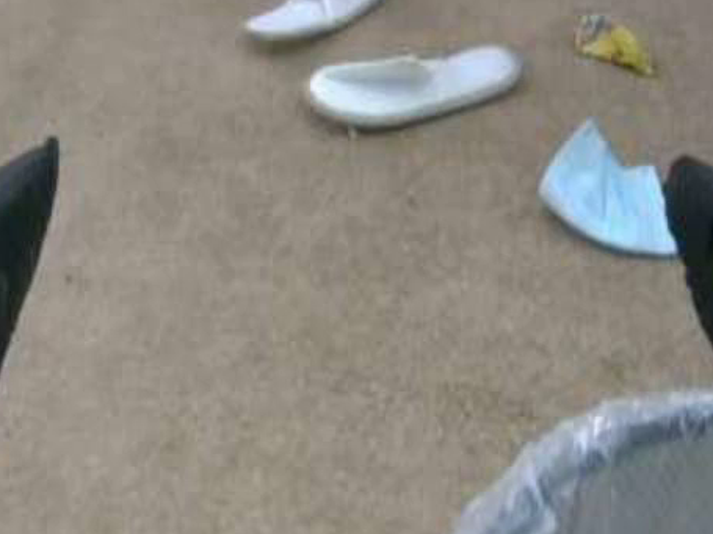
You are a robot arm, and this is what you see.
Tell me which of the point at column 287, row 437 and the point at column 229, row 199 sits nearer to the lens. The point at column 287, row 437
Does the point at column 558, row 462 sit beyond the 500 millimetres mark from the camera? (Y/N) N
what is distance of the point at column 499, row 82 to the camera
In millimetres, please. 860 millimetres
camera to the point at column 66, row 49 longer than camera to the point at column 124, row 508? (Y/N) Y
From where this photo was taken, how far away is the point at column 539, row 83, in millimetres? 892 millimetres
